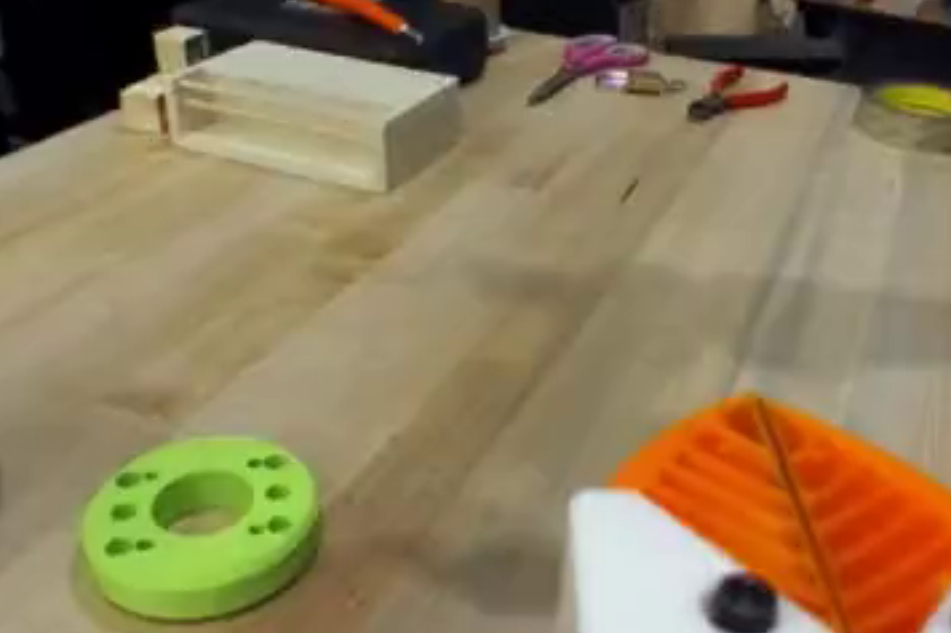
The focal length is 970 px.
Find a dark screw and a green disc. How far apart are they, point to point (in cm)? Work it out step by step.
Dark screw: at (741, 599), depth ≈ 11.5 cm
Green disc: at (201, 514), depth ≈ 39.5 cm
Gap across the image ≈ 16.1 cm
Depth gap = 39.5 − 11.5 = 28.0 cm
Distance = √(gap across the image² + depth gap²) = √(16.1² + 28.0²) = 32.3 cm
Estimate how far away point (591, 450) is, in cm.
44.7
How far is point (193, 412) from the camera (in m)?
0.458
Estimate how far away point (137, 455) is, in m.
0.430
